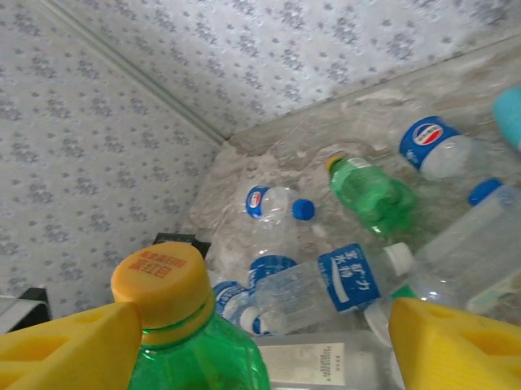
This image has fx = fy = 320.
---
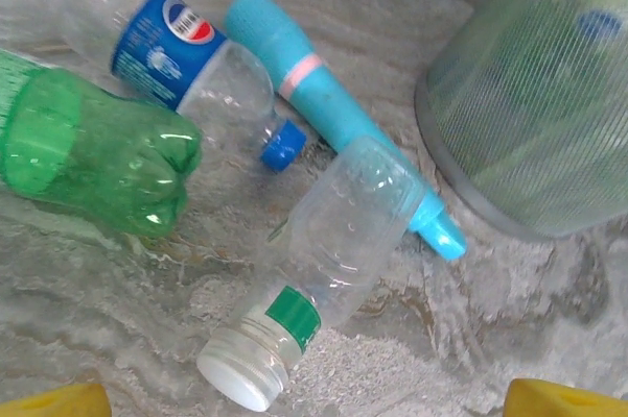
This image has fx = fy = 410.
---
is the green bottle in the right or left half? Left.
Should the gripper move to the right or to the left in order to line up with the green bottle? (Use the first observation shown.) Right.
